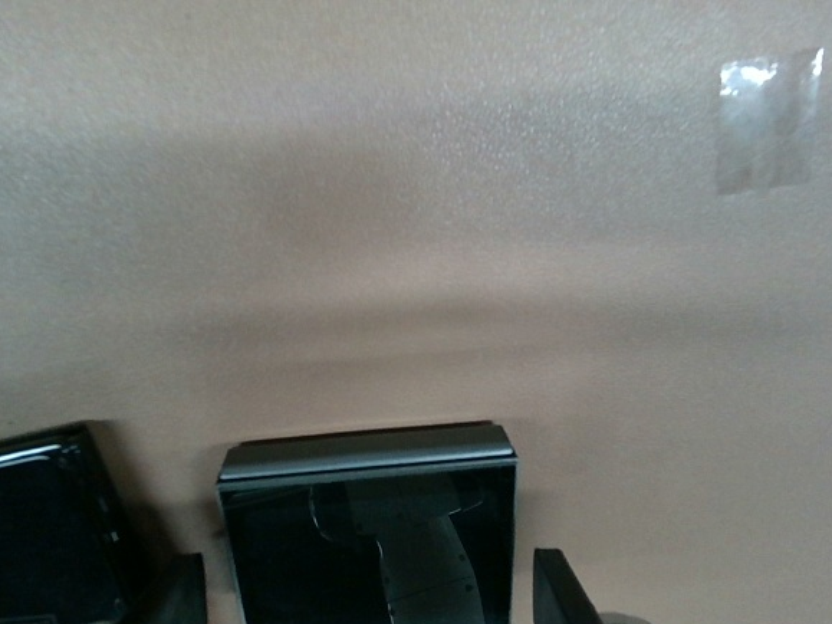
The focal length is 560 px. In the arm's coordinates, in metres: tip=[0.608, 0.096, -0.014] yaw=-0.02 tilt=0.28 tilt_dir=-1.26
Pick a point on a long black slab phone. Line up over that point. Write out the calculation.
Long black slab phone: pixel (23, 539)
Where the gripper would land: (371, 562)
Error right in the picture ~ -0.084 m
Error up in the picture ~ 0.028 m
Picture right, in the arm's axes = (cos(yaw), sin(yaw)) = (cos(-0.02), sin(-0.02)) = (1.000, -0.020)
Picture up, in the arm's axes = (-sin(yaw), cos(yaw)) = (0.020, 1.000)
Move = error right * picture right + error up * picture up = -0.084 * (1.000, -0.020) + 0.028 * (0.020, 1.000) = (-0.083, 0.030) m
Goal = tip + move = (0.608, 0.096) + (-0.083, 0.030) = (0.525, 0.126) m
Length of the move = sqrt((-0.083)**2 + 0.030**2) = 0.088 m
Lined up already (within 0.02 m)? 0.088 >= 0.02, so no
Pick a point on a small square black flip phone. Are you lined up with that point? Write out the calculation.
Small square black flip phone: pixel (367, 554)
Where the gripper would land: (371, 562)
Error right in the picture ~ 0.000 m
Error up in the picture ~ 0.020 m
Picture right, in the arm's axes = (cos(yaw), sin(yaw)) = (cos(-0.02), sin(-0.02)) = (1.000, -0.020)
Picture up, in the arm's axes = (-sin(yaw), cos(yaw)) = (0.020, 1.000)
Move = error right * picture right + error up * picture up = 0.000 * (1.000, -0.020) + 0.020 * (0.020, 1.000) = (0.000, 0.020) m
Goal = tip + move = (0.608, 0.096) + (0.000, 0.020) = (0.608, 0.116) m
Length of the move = sqrt(0.000**2 + 0.020**2) = 0.02000 m
Lined up (within 0.02 m)? 0.02000 >= 0.02, so no
